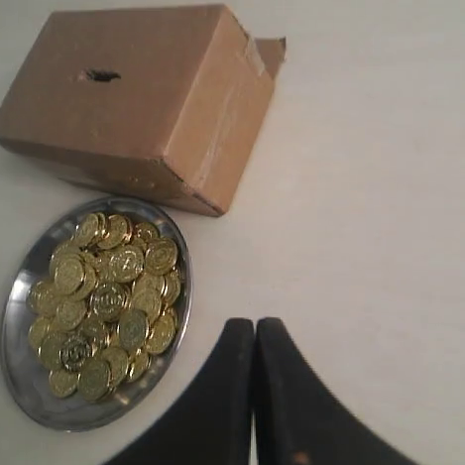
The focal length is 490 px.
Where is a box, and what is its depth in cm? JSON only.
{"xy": [135, 98], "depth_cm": 36.9}
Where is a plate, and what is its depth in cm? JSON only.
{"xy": [20, 381], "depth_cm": 43.8}
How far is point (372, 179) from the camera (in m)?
0.388
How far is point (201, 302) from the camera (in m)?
0.407
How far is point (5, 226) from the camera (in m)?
0.542
